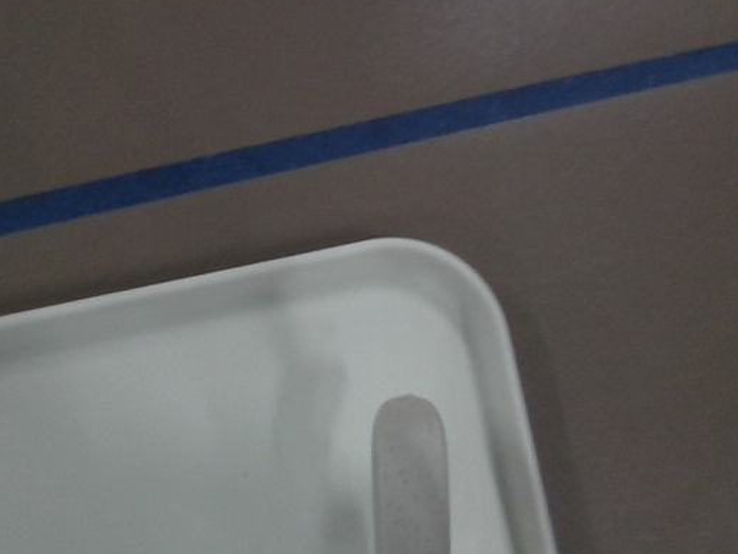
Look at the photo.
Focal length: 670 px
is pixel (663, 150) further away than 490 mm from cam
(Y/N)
N.

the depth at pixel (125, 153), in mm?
200 mm.

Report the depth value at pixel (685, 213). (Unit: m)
0.213 m.

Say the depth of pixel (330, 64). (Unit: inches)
8.3 in.

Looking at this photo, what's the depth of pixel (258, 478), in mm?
188 mm.

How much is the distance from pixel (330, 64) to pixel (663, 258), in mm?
121 mm.

